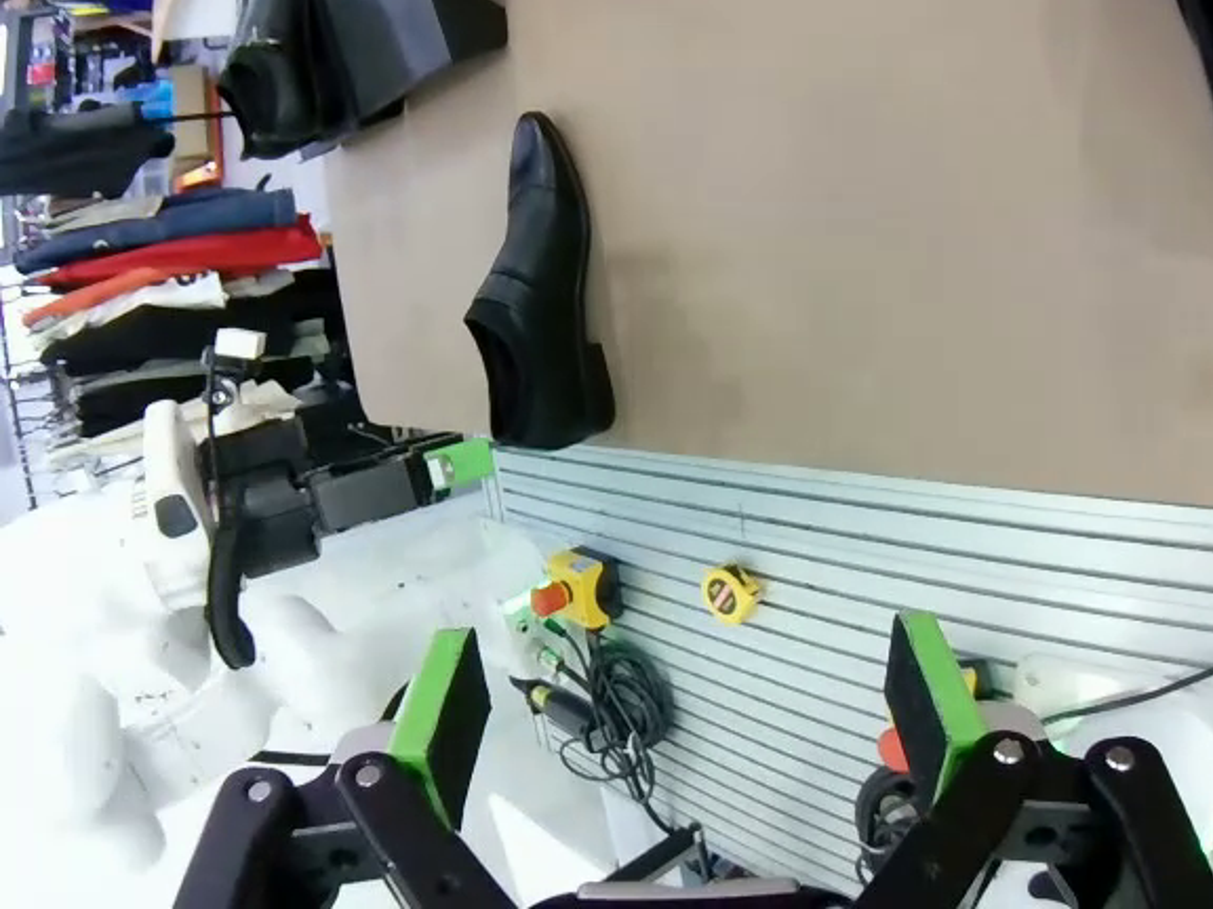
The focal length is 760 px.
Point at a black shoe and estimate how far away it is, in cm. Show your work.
Pixel: (550, 388)
Edge pixels: (512, 152), (551, 448)
Span in pixels = √((551 − 512)² + (448 − 152)²) = 299 px
True span ≈ 24.7 cm
Depth = focal length × true span / span in pixels = 760 × 24.7 / 299 = 62.8 cm
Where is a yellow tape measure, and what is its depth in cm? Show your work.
Pixel: (731, 592)
Edge pixels: (709, 572), (749, 613)
Span in pixels = √((749 − 709)² + (613 − 572)²) = 57 px
True span ≈ 5.9 cm
Depth = focal length × true span / span in pixels = 760 × 5.9 / 57 = 78.7 cm
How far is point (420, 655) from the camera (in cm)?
87.7
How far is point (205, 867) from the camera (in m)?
0.071
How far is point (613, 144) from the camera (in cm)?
55.9
